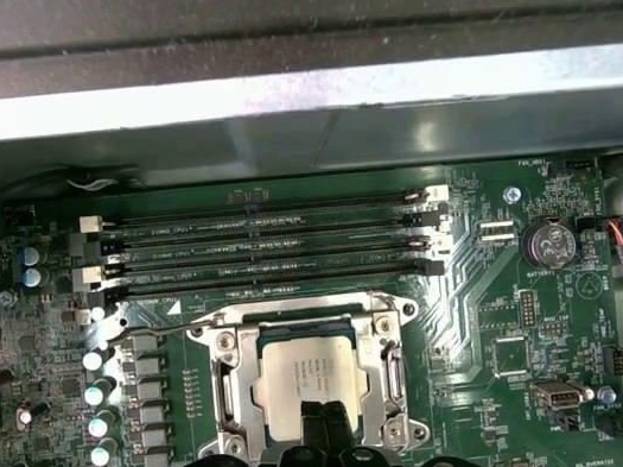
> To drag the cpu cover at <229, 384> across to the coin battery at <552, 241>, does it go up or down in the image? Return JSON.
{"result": "up"}
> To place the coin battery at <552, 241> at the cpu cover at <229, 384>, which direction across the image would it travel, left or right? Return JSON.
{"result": "left"}
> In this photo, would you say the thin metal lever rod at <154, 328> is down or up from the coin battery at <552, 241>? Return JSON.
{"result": "down"}
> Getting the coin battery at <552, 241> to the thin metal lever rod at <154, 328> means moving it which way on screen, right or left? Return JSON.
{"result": "left"}
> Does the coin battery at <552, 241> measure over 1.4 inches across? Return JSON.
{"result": false}
